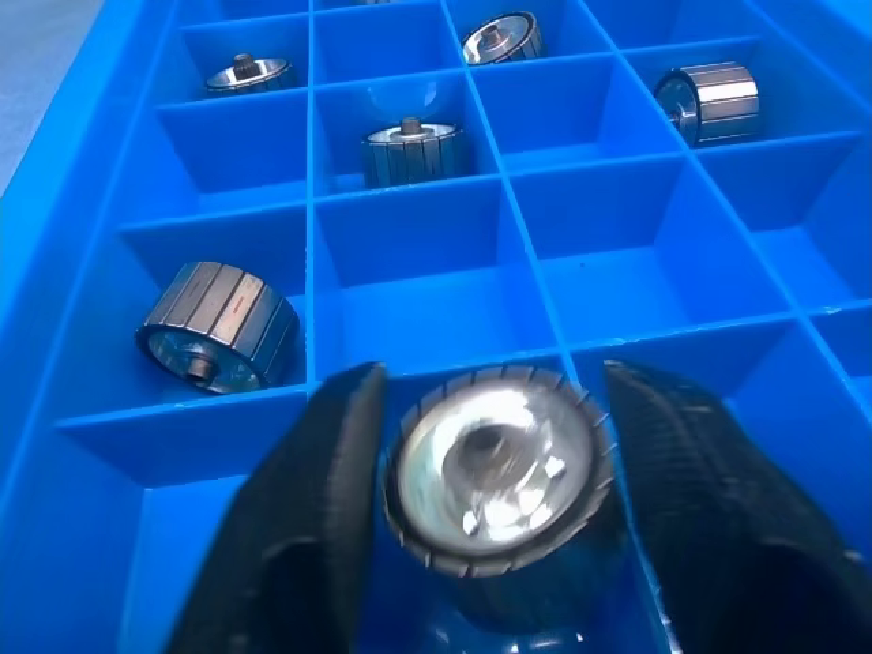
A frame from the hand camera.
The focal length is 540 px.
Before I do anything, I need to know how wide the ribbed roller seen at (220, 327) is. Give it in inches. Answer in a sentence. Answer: A grasp on the ribbed roller seen at (220, 327) requires a jaw opening of about 1.3 inches.
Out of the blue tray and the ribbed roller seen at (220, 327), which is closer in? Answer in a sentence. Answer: Out of the blue tray and the ribbed roller seen at (220, 327), closest to the camera is the ribbed roller.
